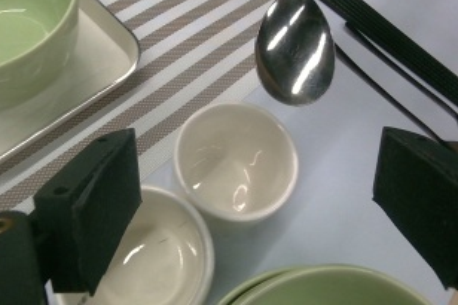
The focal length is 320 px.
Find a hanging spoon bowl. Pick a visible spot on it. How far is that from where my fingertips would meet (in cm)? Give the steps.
Where the fingertips would meet: pixel (254, 147), depth: about 11.4 cm
Hanging spoon bowl: pixel (296, 45), depth: about 13.1 cm
Forward = object depth - fingertip depth = 13.1 - 11.4 = 1.7 cm
Right of the fingertips: about 1.9 cm
Down from the fingertips: about -4.0 cm
Distance = sqrt(forward^2 + right^2 + down^2) = sqrt(1.7^2 + 1.9^2 + (-4.0)^2) = 4.7 cm
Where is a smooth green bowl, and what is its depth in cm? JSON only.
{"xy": [327, 286], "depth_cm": 12.5}
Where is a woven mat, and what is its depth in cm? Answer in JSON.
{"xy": [185, 21], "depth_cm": 28.1}
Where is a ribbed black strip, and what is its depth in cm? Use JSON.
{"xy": [402, 45], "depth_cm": 31.5}
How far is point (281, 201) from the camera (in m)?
0.152
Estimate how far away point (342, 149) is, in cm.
25.2
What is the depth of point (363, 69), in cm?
29.6
